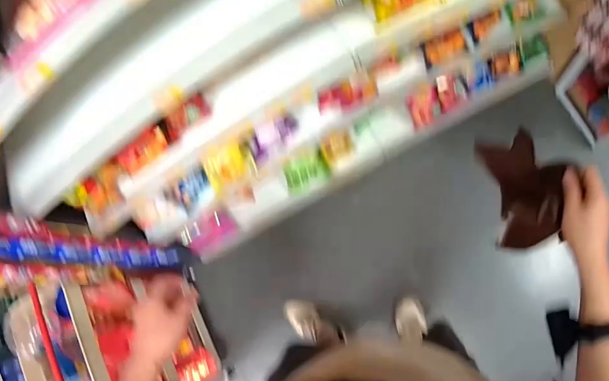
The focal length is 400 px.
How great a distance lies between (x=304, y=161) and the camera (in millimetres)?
1286

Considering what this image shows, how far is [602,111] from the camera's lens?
1.12m

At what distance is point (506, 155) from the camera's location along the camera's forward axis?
0.64 metres

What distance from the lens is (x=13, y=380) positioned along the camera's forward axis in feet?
4.58

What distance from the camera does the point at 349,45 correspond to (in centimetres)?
83.4

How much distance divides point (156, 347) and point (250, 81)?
60.4 centimetres

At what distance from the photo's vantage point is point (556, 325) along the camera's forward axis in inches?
15.65

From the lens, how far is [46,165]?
642mm

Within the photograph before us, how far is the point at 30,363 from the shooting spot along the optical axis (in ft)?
2.51

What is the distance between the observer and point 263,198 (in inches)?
55.11

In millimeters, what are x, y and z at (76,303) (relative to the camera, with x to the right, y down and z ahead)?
(-548, 256, 806)

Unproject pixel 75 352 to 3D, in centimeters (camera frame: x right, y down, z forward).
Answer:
(-55.1, 37.3, 76.9)

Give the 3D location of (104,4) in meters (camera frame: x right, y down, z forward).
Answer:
(-0.238, -0.236, 0.400)
